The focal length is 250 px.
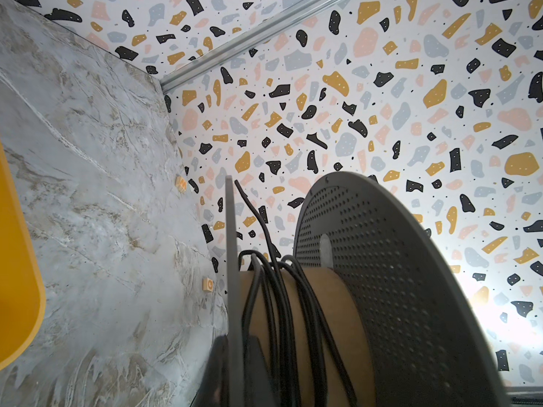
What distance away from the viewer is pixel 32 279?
8.38 inches

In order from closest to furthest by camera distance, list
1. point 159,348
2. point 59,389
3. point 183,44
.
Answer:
point 59,389 < point 159,348 < point 183,44

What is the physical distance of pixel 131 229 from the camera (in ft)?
1.418

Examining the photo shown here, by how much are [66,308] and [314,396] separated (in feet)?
1.132

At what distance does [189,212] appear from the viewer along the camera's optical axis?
648 millimetres

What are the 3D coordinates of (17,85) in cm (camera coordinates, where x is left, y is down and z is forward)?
(34.3, -15.1, 29.7)

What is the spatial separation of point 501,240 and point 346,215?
0.788 meters

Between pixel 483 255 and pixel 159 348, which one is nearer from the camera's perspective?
pixel 159 348

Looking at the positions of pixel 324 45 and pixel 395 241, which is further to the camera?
pixel 324 45

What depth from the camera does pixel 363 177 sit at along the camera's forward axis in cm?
12.1

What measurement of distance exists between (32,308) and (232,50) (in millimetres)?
682

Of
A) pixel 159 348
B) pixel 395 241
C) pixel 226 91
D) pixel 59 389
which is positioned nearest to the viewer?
pixel 395 241

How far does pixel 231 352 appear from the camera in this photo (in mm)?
67

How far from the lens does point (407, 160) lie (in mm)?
701

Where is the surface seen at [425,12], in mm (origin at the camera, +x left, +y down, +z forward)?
(-345, -410, 638)

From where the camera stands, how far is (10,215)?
0.211 meters

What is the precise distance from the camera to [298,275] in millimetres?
140

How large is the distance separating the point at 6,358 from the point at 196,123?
66.0 centimetres

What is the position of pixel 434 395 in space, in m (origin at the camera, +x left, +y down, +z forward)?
(-0.050, 0.056, 0.083)

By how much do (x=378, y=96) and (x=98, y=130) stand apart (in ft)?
2.139

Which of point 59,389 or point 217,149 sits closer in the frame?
point 59,389

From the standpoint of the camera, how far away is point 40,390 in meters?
0.240

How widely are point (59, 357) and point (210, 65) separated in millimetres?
692
